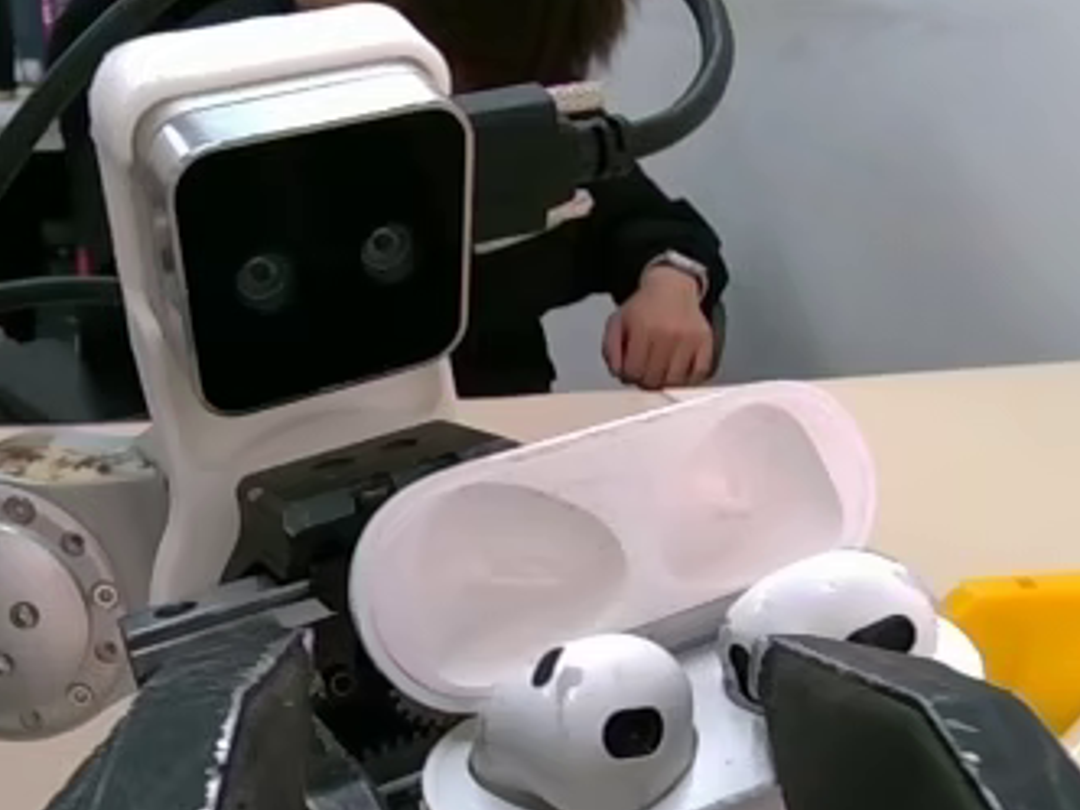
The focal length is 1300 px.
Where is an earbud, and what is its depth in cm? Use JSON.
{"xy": [590, 740], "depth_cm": 10.8}
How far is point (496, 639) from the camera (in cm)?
11.3
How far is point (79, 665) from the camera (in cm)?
25.0
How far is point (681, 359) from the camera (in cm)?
108.9
